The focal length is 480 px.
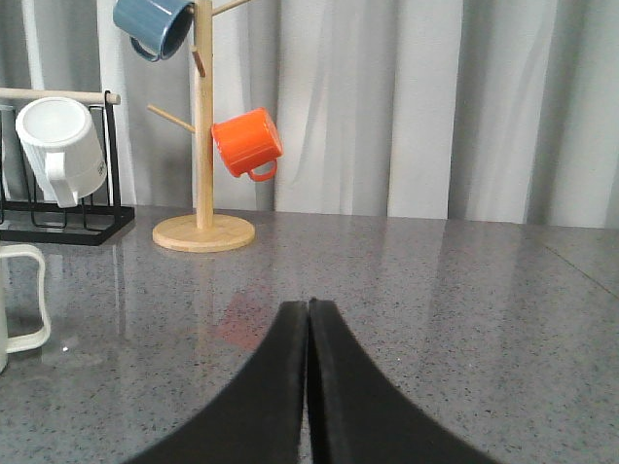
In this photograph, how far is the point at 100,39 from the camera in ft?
2.28

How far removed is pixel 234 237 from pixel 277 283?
0.432 feet

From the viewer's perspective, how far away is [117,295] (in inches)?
17.95

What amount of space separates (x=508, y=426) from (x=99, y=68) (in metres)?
0.70

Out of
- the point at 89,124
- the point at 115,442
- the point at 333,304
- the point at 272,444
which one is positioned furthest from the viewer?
the point at 89,124

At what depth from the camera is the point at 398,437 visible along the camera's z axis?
62 millimetres

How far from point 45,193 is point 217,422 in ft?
1.87

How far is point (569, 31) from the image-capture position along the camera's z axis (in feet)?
2.23

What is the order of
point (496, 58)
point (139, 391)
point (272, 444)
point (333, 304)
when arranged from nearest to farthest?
point (272, 444)
point (333, 304)
point (139, 391)
point (496, 58)

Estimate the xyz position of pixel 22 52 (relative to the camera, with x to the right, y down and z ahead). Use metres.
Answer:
(-0.427, -0.268, 0.710)

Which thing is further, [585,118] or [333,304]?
[585,118]

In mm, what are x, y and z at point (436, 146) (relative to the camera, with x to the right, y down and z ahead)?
(191, -129, 719)

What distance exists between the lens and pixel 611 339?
0.43m

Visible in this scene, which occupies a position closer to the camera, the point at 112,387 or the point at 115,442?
the point at 115,442

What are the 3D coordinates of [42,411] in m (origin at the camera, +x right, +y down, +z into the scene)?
(-0.164, 0.110, 0.298)

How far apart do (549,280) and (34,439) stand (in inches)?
20.13

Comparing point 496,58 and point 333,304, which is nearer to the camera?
point 333,304

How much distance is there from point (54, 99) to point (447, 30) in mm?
510

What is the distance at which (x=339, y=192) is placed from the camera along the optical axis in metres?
0.76

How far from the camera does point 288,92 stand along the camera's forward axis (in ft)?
2.32

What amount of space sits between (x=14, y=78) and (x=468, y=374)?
0.75 metres

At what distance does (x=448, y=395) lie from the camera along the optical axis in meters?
0.34

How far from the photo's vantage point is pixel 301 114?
0.71m
